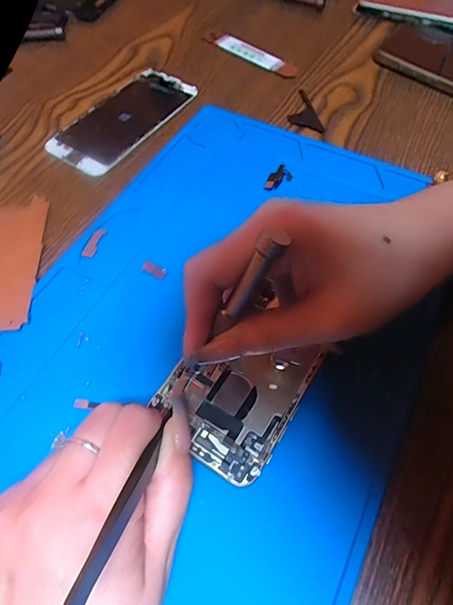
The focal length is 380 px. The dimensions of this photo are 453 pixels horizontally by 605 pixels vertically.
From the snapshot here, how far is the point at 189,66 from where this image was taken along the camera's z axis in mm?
369

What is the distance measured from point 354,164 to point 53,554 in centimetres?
30.1

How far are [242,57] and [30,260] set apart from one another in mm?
290

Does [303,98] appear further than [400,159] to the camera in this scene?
Yes

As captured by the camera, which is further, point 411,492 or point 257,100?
point 257,100

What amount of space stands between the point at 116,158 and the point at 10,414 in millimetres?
203

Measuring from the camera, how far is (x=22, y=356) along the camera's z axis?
21.9 cm

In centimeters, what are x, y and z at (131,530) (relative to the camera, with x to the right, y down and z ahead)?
(-3.3, 7.9, 13.2)

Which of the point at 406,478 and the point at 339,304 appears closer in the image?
the point at 339,304

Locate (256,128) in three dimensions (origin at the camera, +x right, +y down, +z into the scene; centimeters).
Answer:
(2.5, -14.5, 31.8)

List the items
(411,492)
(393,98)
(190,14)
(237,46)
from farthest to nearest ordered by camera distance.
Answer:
(190,14)
(237,46)
(393,98)
(411,492)

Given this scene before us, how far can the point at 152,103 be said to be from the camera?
0.336 metres

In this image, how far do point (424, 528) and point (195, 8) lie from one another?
0.528 metres

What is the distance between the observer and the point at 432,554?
17.3 cm

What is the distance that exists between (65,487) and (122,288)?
0.130 meters

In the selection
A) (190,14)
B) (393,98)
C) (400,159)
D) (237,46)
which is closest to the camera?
(400,159)

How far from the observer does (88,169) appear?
0.298 meters

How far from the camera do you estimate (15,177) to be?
0.295m

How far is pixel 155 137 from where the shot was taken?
0.318m

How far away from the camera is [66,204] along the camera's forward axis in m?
0.280

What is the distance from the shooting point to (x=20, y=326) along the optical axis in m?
0.228

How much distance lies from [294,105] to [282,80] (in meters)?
0.040

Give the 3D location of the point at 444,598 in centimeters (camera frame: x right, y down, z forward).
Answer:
(9.4, 12.8, 16.4)
